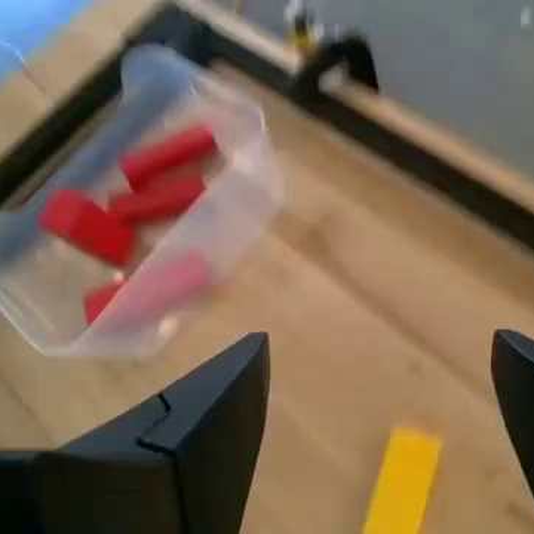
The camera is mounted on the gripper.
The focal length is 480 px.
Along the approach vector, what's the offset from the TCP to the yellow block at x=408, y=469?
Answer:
0.122m
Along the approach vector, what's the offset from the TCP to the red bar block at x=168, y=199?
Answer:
0.275m
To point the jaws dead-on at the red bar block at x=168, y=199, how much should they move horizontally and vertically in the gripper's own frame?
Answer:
0.146m to the left / 0.026m down
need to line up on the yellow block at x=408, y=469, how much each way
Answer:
0.028m to the right / 0.149m down
